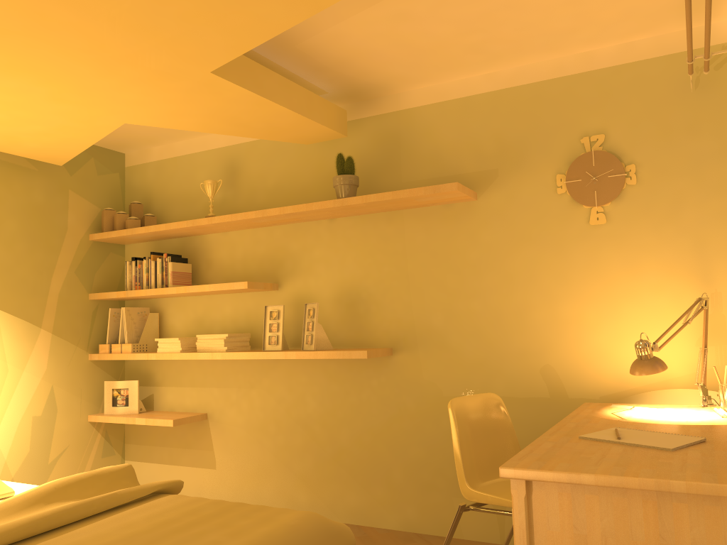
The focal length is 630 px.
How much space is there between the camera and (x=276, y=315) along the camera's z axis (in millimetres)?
3654

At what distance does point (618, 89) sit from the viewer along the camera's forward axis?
9.81ft

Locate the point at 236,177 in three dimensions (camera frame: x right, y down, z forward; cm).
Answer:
(-82, -62, 406)

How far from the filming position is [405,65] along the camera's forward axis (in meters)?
3.17

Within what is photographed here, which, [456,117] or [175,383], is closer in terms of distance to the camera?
[456,117]

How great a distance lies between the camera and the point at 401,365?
11.3ft

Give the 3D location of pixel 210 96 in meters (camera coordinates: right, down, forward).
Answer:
(-0.69, -0.79, 2.83)

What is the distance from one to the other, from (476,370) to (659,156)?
134 cm

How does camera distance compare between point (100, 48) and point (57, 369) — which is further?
point (57, 369)

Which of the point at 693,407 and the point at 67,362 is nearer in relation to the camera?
the point at 693,407

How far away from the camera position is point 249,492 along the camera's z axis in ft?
12.7

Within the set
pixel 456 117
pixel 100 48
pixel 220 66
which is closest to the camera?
pixel 100 48

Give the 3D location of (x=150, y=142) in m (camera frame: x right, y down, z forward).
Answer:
(-1.46, -0.89, 4.31)

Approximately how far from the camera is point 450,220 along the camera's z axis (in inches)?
132

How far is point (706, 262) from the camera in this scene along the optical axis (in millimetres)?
2774

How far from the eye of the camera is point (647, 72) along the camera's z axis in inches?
116

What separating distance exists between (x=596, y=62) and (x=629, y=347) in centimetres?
137

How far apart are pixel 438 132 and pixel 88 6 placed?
190 cm

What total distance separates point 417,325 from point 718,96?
1778 mm

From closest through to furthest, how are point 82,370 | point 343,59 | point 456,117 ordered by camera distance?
point 343,59 → point 456,117 → point 82,370

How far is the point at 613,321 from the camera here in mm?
2938

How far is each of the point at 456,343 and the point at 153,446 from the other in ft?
7.47

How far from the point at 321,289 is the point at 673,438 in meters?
2.19
